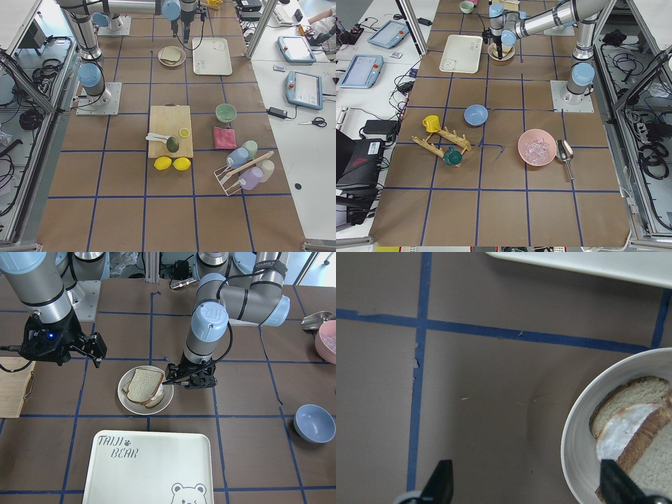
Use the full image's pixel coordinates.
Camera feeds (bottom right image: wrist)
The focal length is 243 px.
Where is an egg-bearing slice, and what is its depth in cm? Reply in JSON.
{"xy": [622, 428], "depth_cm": 24.4}
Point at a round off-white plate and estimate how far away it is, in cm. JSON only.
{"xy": [575, 451], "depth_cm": 25.7}
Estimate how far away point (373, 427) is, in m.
0.27
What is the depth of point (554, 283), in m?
0.24
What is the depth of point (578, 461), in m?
0.26
